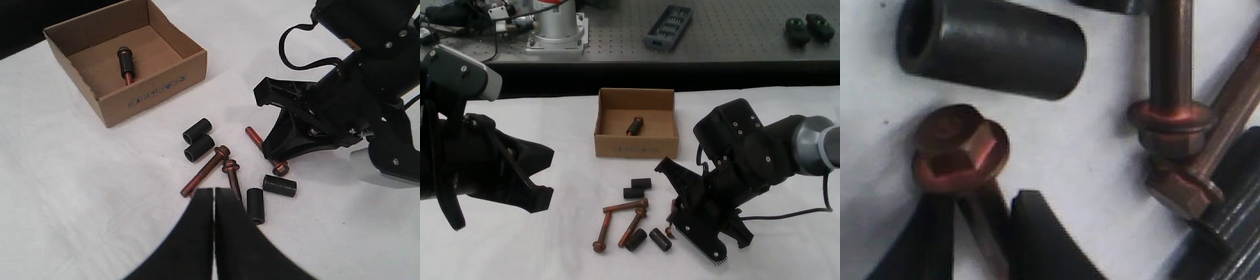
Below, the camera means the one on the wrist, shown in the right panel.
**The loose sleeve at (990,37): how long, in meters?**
0.038

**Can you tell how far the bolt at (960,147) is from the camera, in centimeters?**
10.6

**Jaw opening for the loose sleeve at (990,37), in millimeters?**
17

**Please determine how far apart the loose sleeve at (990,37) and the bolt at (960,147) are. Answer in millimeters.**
22

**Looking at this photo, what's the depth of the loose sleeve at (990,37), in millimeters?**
102

